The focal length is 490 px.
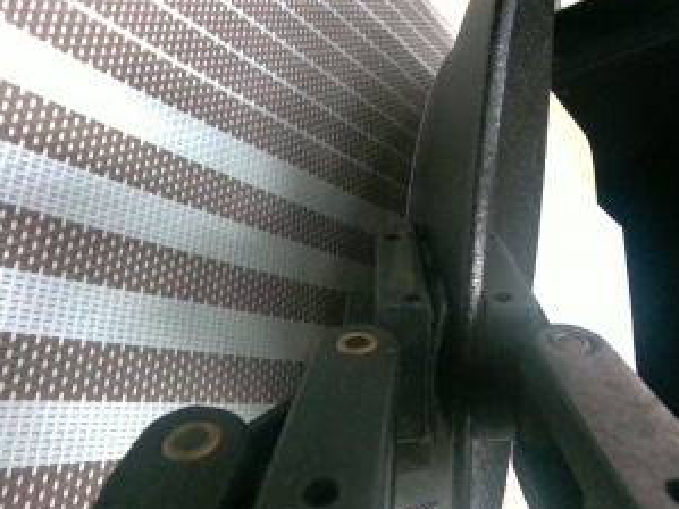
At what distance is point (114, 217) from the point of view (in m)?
0.109

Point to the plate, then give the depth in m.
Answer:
(482, 148), 0.085 m

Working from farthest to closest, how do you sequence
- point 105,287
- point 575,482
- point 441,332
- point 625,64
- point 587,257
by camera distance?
point 625,64 → point 587,257 → point 105,287 → point 441,332 → point 575,482

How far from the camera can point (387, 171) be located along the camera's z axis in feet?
0.603

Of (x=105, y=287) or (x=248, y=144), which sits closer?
(x=105, y=287)

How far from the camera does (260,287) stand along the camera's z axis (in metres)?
0.134

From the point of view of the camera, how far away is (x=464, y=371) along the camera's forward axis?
0.259 feet

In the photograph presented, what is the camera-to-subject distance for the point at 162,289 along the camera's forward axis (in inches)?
4.51

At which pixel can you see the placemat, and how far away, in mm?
(135, 205), 113 mm

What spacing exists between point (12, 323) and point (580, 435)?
9.5cm

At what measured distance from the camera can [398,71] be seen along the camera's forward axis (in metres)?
0.199

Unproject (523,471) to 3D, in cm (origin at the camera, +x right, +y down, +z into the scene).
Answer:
(2.9, 3.4, 7.4)

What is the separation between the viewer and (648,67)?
1020 millimetres

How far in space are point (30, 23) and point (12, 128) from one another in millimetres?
22

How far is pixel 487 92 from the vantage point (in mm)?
86

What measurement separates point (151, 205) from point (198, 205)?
1.2 centimetres

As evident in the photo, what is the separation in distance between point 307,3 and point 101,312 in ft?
0.386

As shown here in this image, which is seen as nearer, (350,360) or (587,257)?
(350,360)

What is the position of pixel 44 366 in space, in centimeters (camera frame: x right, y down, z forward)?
(-5.4, 2.1, 9.6)
